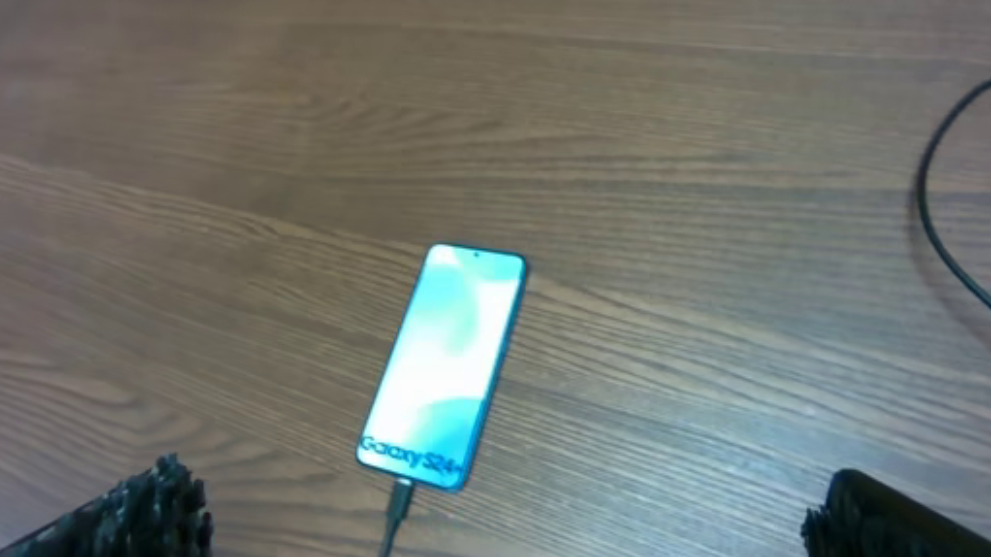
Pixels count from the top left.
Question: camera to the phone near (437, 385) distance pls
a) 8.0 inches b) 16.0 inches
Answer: b)

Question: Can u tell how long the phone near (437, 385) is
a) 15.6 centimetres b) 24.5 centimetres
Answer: a)

